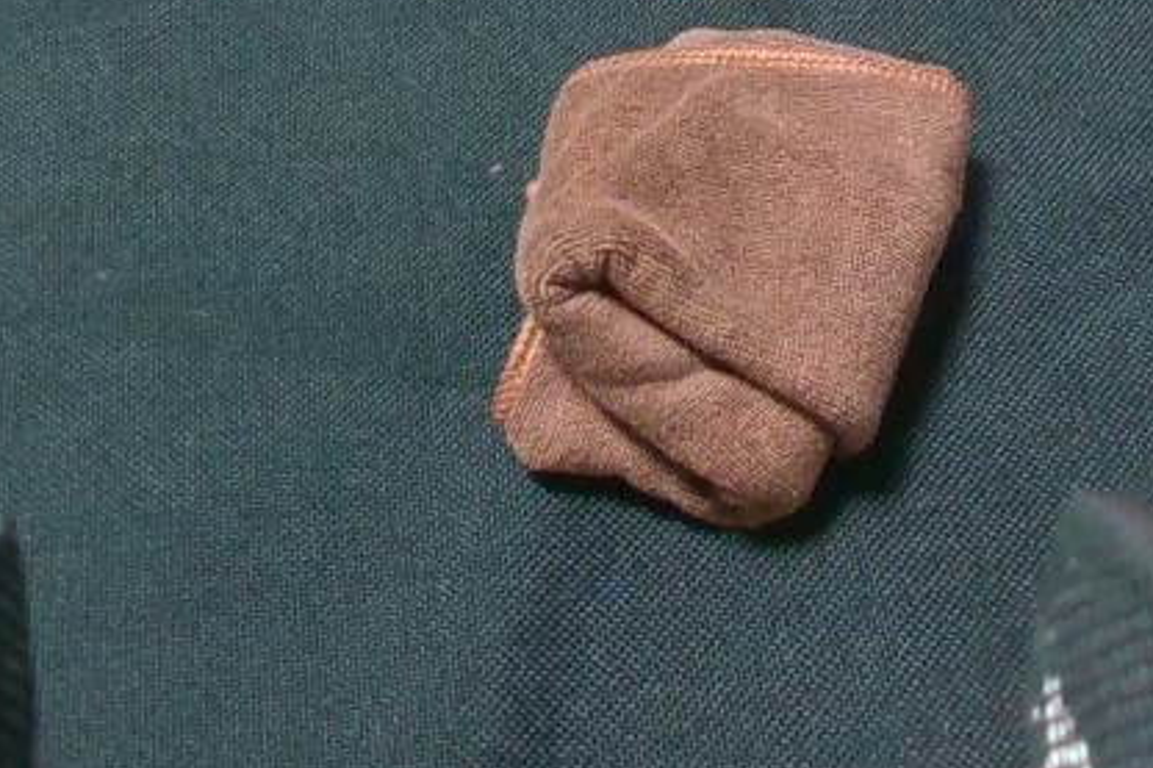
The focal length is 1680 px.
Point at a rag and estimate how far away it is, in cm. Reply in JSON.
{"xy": [738, 270], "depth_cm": 36.1}
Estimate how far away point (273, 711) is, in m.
0.359
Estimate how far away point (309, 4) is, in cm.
45.7
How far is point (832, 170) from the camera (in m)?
0.372
